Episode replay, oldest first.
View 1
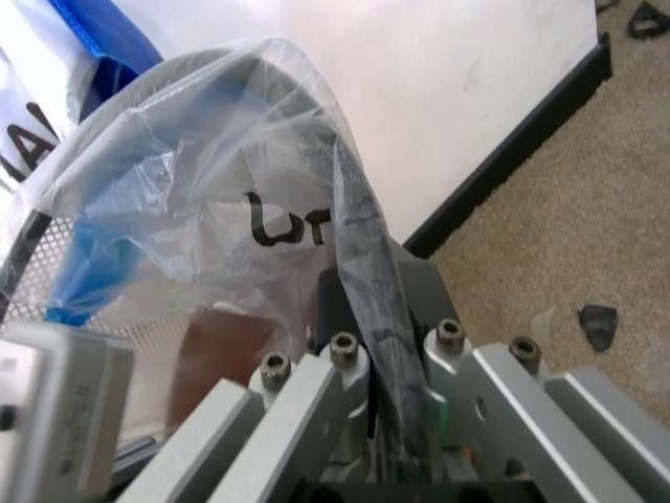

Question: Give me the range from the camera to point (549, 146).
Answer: approx. 51.2 centimeters

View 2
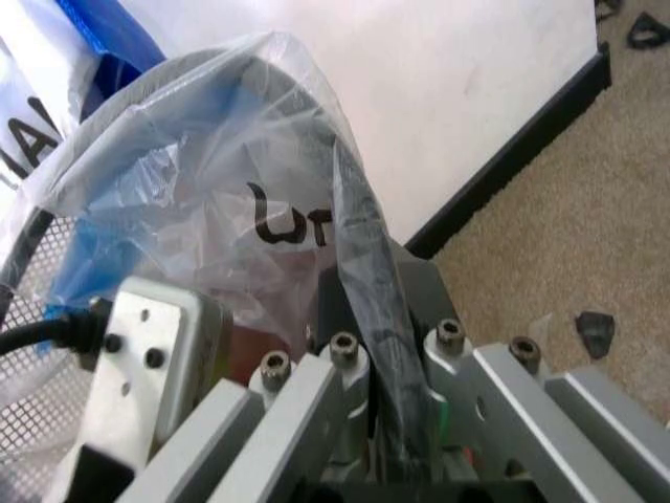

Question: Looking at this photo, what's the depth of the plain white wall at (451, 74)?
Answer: approx. 43.5 centimeters

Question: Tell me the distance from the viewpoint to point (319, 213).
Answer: approx. 13.0 centimeters

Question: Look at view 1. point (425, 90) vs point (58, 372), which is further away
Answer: point (425, 90)

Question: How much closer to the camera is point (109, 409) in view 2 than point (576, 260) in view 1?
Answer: 31.3 centimeters

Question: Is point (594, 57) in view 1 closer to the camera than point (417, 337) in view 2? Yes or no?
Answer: no

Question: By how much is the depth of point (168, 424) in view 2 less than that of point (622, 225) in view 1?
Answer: 29.7 centimeters

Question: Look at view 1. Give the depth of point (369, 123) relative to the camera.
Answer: approx. 43.5 centimeters

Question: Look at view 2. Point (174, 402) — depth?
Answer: approx. 11.5 centimeters

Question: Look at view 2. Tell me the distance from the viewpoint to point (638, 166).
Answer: approx. 43.4 centimeters

